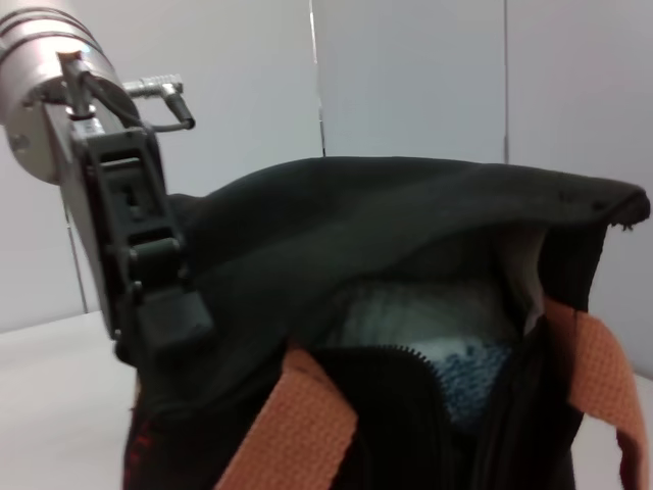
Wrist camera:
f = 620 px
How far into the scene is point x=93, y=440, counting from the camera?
0.545 m.
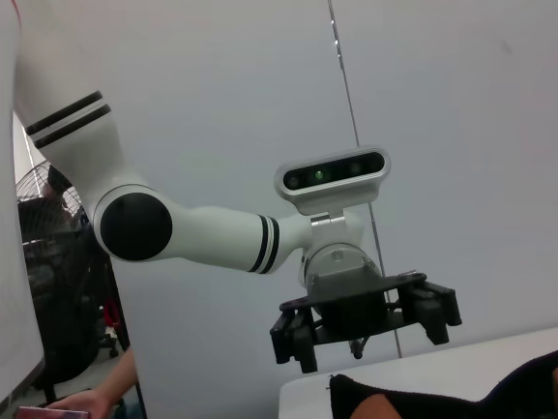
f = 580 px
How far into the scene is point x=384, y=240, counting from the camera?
0.851 m.
